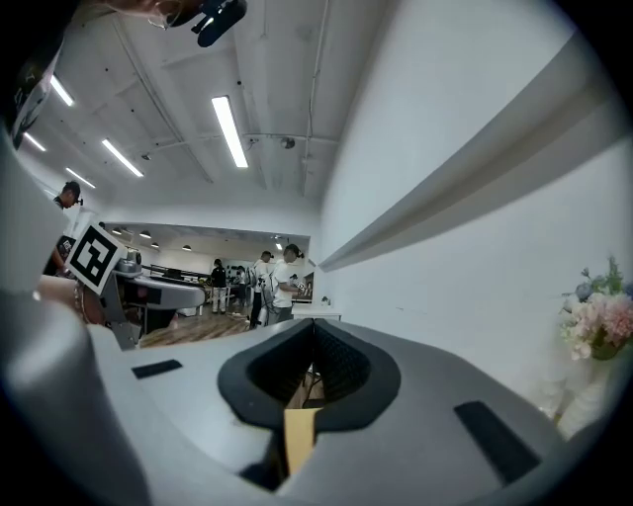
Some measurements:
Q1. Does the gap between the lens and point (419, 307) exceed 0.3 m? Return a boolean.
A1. True

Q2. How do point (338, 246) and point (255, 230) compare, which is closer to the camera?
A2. Point (338, 246), by the look of it.

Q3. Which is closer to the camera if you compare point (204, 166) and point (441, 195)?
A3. Point (441, 195) is closer.

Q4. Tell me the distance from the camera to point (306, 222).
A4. The camera is 3.35 m from point (306, 222).

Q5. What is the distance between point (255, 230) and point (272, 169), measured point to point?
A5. About 1.35 m.

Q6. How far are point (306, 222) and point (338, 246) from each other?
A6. They're about 1.92 m apart.

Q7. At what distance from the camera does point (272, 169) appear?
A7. Estimated at 2.71 m.

